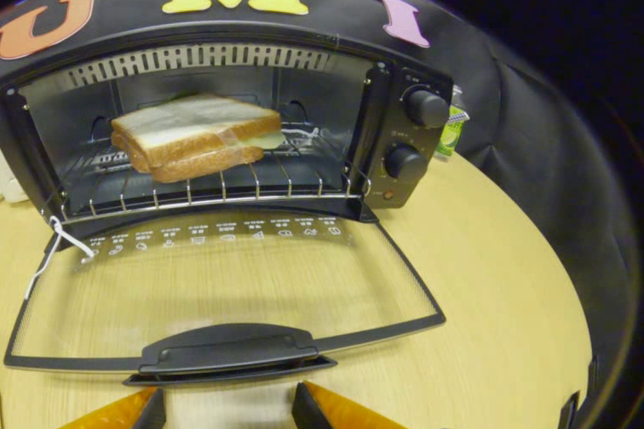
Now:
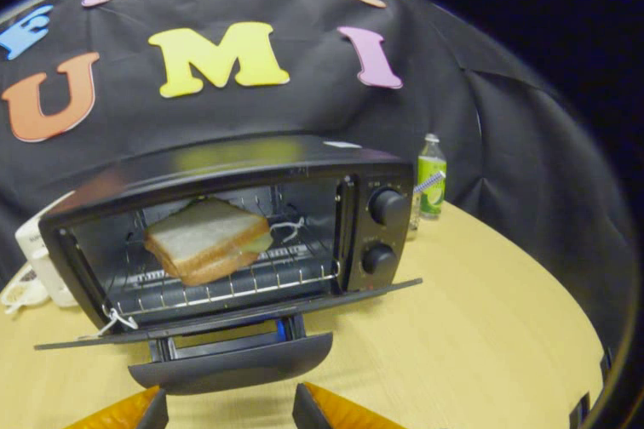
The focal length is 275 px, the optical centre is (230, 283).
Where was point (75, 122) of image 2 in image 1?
[65, 31]
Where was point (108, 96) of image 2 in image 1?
[105, 14]
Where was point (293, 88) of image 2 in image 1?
[311, 20]
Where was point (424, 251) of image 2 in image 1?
[431, 188]
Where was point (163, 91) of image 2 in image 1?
[166, 7]
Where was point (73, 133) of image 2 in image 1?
[61, 39]
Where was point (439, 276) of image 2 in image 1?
[451, 212]
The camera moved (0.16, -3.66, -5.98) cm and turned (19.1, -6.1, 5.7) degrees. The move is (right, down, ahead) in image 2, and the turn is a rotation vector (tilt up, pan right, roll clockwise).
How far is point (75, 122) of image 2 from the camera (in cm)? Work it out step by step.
In image 1: (65, 31)
Lens distortion: too large to triangulate
Depth by eye ≈ 51.0 cm
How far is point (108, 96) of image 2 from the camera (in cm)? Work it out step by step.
In image 1: (105, 14)
Lens distortion: too large to triangulate
Depth by eye ≈ 48.7 cm
